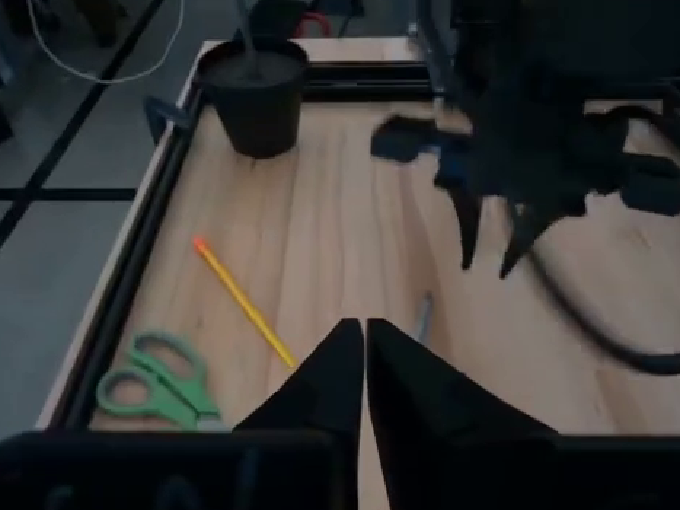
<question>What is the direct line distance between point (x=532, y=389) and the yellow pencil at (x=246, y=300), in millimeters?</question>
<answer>243 millimeters</answer>
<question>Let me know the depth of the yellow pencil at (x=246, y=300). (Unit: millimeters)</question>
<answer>413 millimeters</answer>
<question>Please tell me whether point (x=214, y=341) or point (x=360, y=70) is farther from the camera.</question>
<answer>point (x=360, y=70)</answer>
